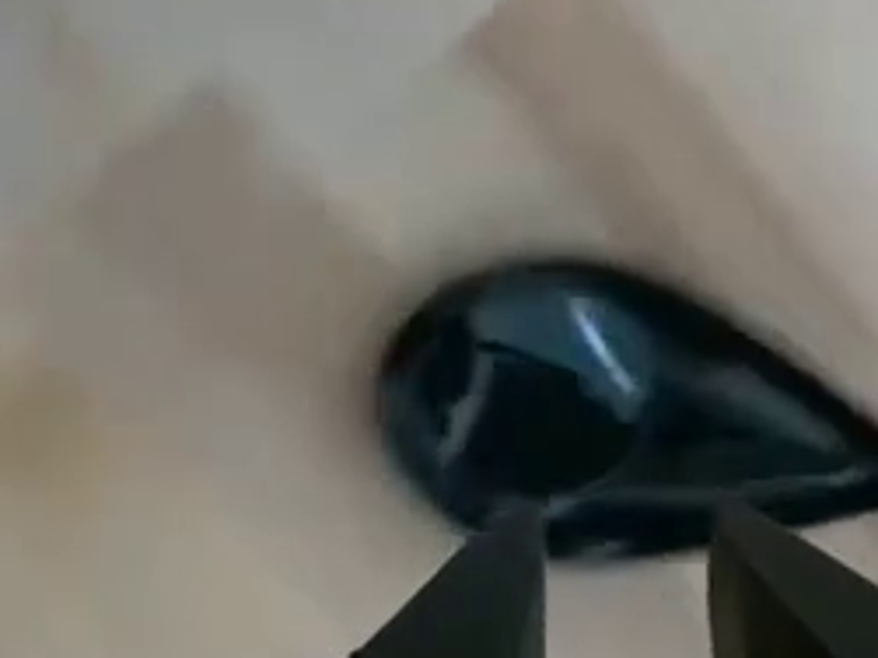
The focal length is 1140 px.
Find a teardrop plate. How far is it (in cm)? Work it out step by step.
Pixel: (620, 418)
Edges: (376, 409), (855, 409)
Size in pixels = 855 - 376 = 479 px
Actual size ~ 8.4 cm
Depth = focal length * actual size / size in pixels = 1140 * 8.4 / 479 = 20.0 cm
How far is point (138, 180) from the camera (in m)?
0.164
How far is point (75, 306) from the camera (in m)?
0.164
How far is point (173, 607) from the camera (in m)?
0.178
